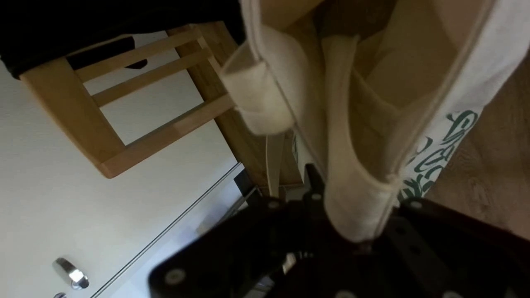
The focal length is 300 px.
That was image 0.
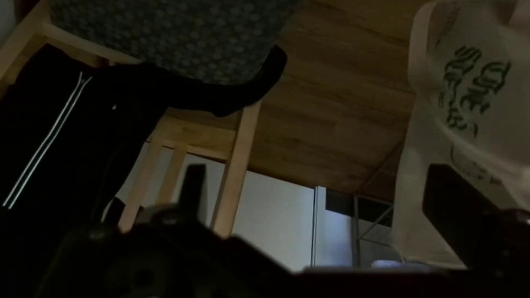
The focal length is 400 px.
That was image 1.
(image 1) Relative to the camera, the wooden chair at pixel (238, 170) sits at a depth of 71.6cm.
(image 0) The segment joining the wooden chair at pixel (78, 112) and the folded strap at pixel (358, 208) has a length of 51.3cm.
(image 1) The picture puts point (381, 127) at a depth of 139.4cm.
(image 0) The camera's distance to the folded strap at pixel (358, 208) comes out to 9.3cm.
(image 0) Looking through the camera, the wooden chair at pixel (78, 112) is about 48.1cm away.
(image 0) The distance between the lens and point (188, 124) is 58.6cm.
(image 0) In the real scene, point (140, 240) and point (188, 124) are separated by 84.2cm, point to point.
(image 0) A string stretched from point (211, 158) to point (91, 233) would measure 61.2cm.
